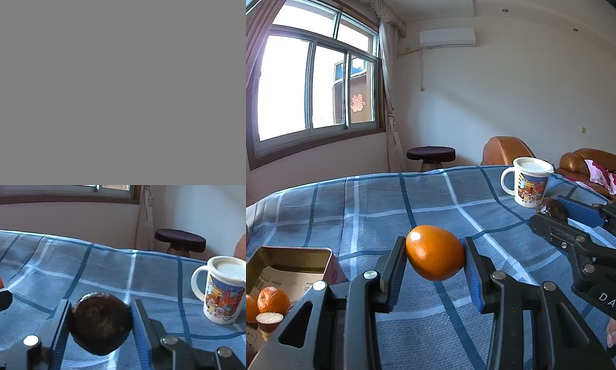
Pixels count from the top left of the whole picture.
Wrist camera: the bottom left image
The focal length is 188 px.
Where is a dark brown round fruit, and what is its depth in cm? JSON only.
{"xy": [101, 328], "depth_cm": 10.3}
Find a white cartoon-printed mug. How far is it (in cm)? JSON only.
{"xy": [225, 292], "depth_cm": 24.0}
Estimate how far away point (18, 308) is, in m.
0.27
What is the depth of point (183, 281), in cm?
35.6
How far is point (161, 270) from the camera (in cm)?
37.7
